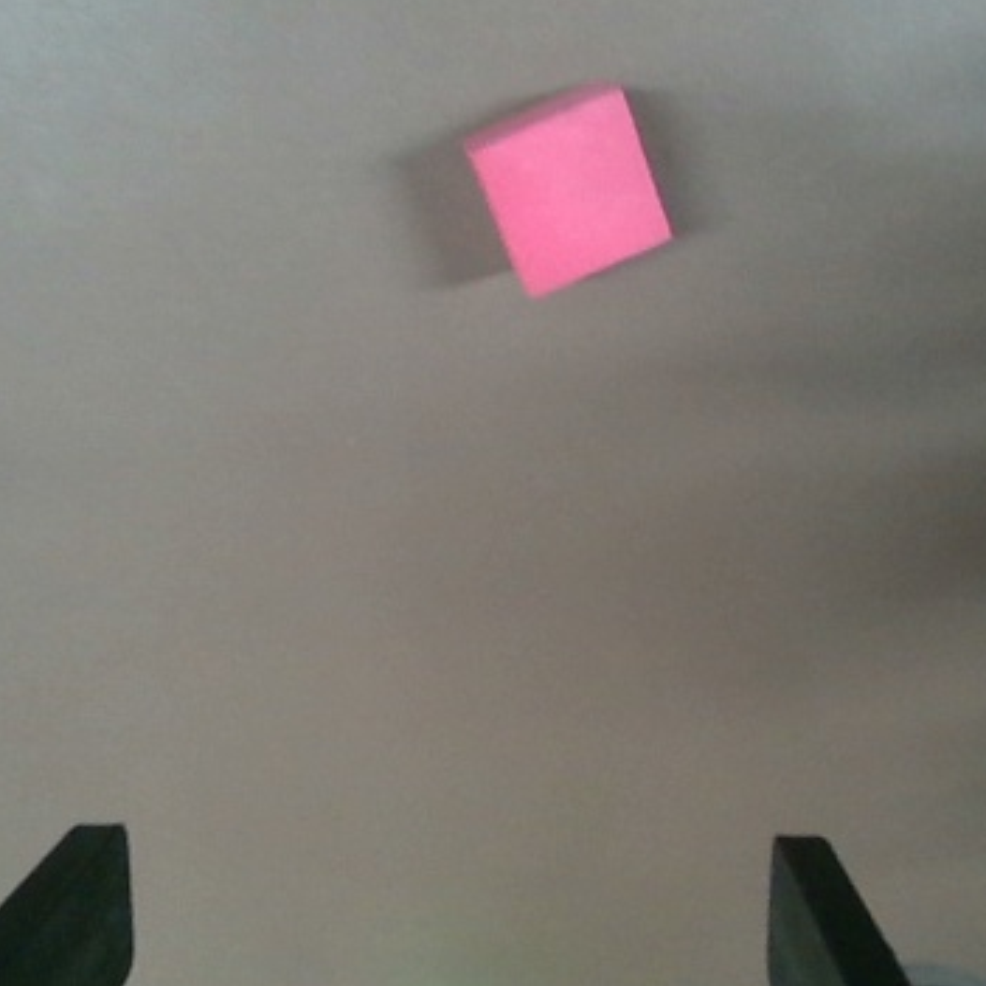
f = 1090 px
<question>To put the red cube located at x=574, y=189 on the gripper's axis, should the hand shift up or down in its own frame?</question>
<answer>Move up.</answer>
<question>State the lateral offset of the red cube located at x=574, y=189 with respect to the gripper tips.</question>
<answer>It's 0.030 m right.</answer>
